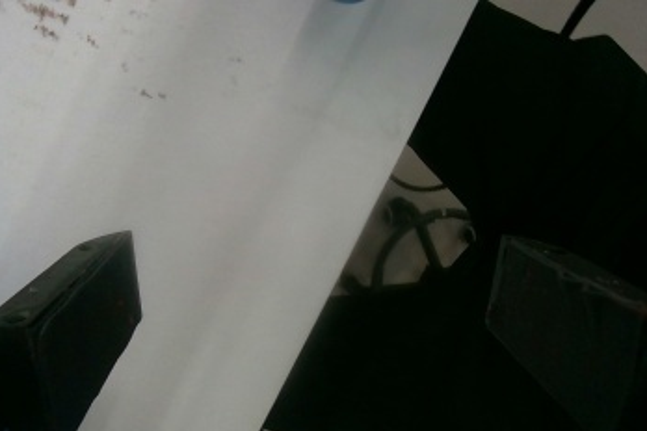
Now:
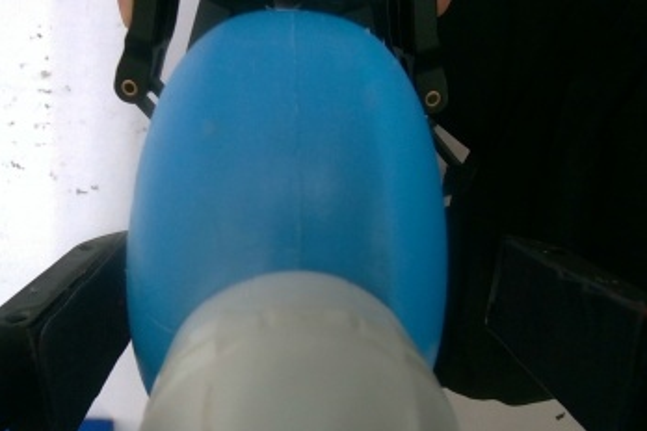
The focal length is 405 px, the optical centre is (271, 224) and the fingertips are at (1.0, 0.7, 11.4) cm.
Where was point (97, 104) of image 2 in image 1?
[203, 18]
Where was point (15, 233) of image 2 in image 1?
[54, 109]
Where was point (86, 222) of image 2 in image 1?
[136, 127]
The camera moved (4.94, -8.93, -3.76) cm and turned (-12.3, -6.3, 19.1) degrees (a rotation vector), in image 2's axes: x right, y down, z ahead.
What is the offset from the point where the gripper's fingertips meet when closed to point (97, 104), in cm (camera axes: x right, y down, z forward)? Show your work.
Same point in image 1: (203, 18)
Lens distortion: small
With the camera's turn undone = (203, 18) rotated by (12.3, 6.3, -19.1) degrees = (155, -66)
Parallax in y = -66 - 104 = -170 px
Pixels from centre = -66 - 224 = -290 px
Depth = (focal length * move down - pixels from centre * move ahead) / parallax = (405 * (-8.93) - (-290) * (-3.76)) / (-170) = (-3616.65 - 1090.4) / (-170) = -4707.05 / (-170) = 27.7 cm
Right of the camera = (x - centre x) * depth / focal length = (97 - 271) * 27.7 / 405 = -11.9 cm
Down from the camera = (y - centre y) * depth / focal length = (104 - 224) * 27.7 / 405 = -8.2 cm
From the fingertips = (right, down, depth) - fingertips = (-11.9, -8.2, 27.7) - (1.0, 0.7, 11.4) = (-12.9, -8.9, 16.3) cm
Between the fingers? no
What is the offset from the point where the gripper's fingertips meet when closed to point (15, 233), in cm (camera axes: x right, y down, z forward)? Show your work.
Same point in image 1: (54, 109)
Lens distortion: small
With the camera's turn undone = (54, 109) rotated by (12.3, 6.3, -19.1) degrees = (56, 93)
Parallax in y = 93 - 233 = -140 px
Pixels from centre = 93 - 224 = -131 px
Depth = (focal length * move down - pixels from centre * move ahead) / parallax = (405 * (-8.93) - (-131) * (-3.76)) / (-140) = (-3616.65 - 492.56) / (-140) = -4109.21 / (-140) = 29.4 cm
Right of the camera: about -18.8 cm
Down from the camera: about 0.7 cm
From the fingertips = (right, down, depth) - fingertips = (-18.8, 0.7, 29.4) - (1.0, 0.7, 11.4) = (-19.8, 0.0, 18.0) cm
Between the fingers? no
